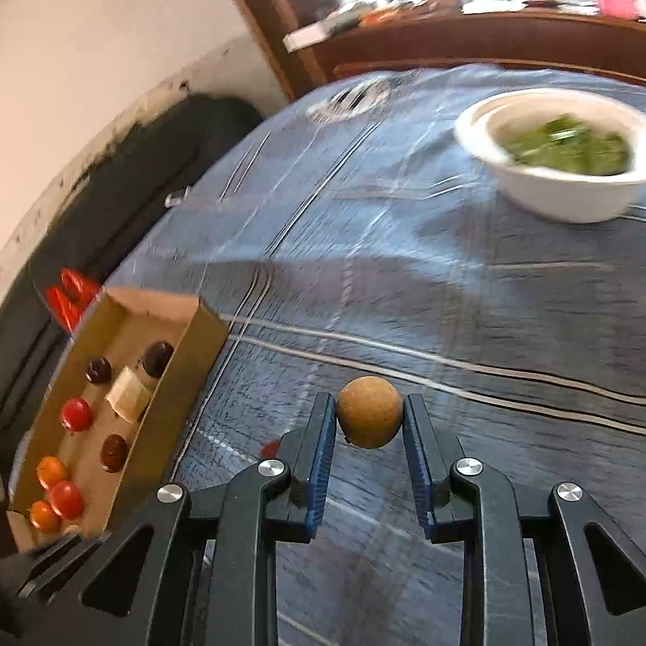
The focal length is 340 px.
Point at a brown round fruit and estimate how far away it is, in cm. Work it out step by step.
Location: (368, 405)
Edge pixels: (369, 376), (369, 448)
Span in the image = 448 - 376 = 72 px
True span ≈ 2.6 cm
Distance from the camera = focal length · true span / span in the image = 340 · 2.6 / 72 = 12.3 cm
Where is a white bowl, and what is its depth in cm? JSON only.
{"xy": [548, 191], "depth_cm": 16.2}
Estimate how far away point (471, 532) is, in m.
0.065
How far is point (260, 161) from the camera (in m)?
0.393
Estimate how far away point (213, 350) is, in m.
0.222
